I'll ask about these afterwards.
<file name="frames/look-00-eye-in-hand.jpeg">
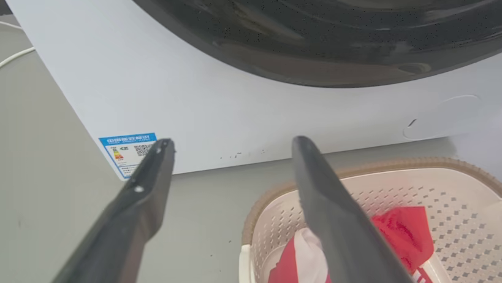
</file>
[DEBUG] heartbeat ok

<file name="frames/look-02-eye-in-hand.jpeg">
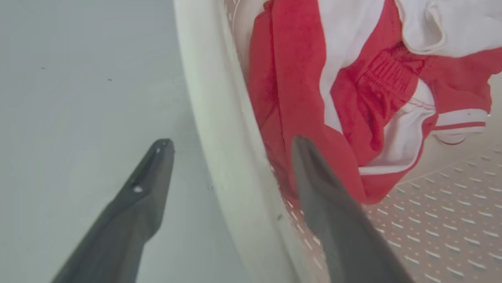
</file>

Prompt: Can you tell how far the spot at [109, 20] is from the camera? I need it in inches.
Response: 9.1

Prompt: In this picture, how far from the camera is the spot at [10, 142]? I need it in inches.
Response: 9.5

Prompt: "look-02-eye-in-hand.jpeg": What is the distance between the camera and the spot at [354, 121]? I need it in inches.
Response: 7.9

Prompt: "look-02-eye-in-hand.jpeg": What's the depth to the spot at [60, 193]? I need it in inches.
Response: 9.9

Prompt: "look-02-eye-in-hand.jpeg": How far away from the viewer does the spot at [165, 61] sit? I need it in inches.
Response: 9.4

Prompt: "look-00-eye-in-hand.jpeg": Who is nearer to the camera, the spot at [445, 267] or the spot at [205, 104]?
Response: spot at [205, 104]

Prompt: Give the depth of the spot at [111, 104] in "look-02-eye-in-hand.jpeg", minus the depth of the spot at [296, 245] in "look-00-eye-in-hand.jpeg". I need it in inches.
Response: -5.0

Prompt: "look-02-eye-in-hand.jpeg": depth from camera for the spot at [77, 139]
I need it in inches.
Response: 9.6

